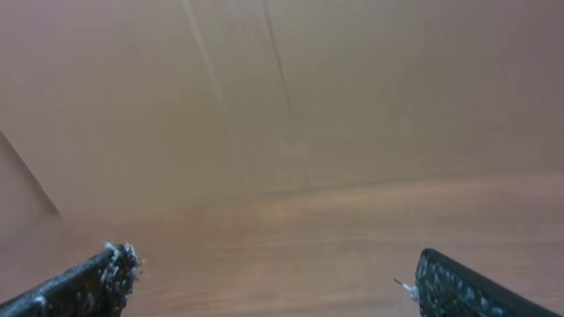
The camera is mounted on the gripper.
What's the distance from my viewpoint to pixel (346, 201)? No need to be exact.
Approximately 22in
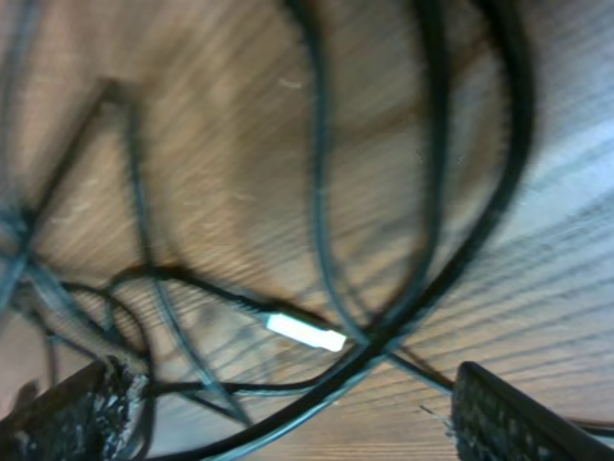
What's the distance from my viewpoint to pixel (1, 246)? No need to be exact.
Approximately 8in
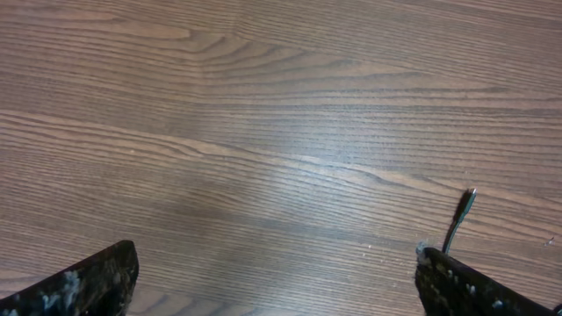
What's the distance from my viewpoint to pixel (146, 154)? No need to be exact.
Approximately 12in
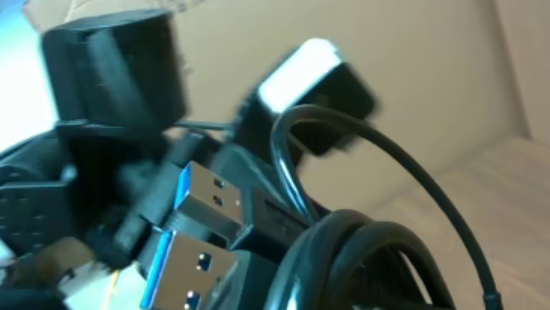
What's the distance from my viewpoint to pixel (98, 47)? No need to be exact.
Approximately 10in
